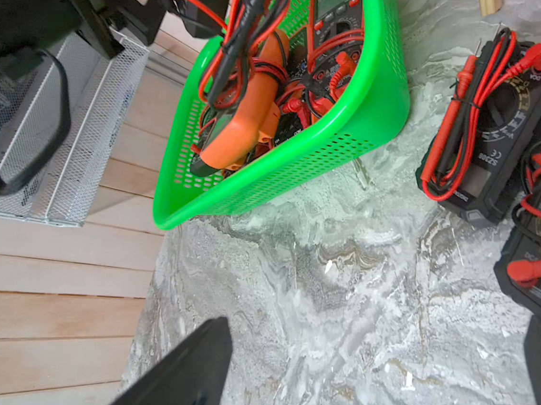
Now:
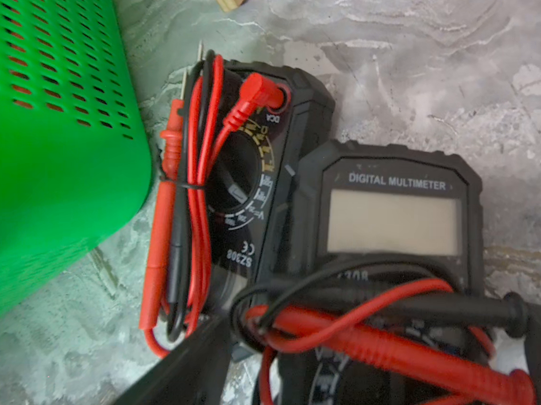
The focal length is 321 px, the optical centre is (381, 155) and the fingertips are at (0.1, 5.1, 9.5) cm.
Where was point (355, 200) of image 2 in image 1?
out of view
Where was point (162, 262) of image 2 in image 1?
[442, 146]
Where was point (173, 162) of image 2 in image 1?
[462, 91]
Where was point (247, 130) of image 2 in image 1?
[512, 83]
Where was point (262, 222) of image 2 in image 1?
[511, 140]
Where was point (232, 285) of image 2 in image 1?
[478, 174]
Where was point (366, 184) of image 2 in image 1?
out of view
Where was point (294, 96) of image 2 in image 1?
out of view
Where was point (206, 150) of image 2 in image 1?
[489, 86]
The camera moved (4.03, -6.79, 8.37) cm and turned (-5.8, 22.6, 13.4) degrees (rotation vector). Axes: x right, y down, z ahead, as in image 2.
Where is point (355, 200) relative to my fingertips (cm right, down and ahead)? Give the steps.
Match in image 1: out of view, so can't triangulate
Depth by eye ≈ 10.3 cm
Right of the camera = (x - centre x) * depth / focal length = (355 - 381) * 10.3 / 321 = -0.8 cm
Down from the camera = (y - centre y) * depth / focal length = (200 - 155) * 10.3 / 321 = 1.4 cm
Offset = (right, down, depth) - fingertips = (-0.8, 1.4, 10.3) - (0.1, 5.1, 9.5) = (-0.9, -3.7, 0.8) cm
Between the fingers? no
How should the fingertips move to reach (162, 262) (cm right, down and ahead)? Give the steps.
Match in image 1: (442, 146)
Lens distortion: small
Without the rotation = (442, 146) rotated by (5.8, -22.6, -13.4) degrees = (307, 114)
Shift in y = 114 - 262 = -148 px
Pixels from centre = 114 - 155 = -41 px
Depth = (focal length * move down - pixels from centre * move ahead) / shift = (321 * (-6.79) - (-41) * 8.37) / (-148) = (-2179.59 - (-343.17)) / (-148) = -1836.42 / (-148) = 12.4 cm
Right of the camera ≈ -8.5 cm
Down from the camera ≈ 3.9 cm
Offset = (right, down, depth) - fingertips = (-8.5, 3.9, 12.4) - (0.1, 5.1, 9.5) = (-8.6, -1.2, 2.9) cm
Between the fingers? no
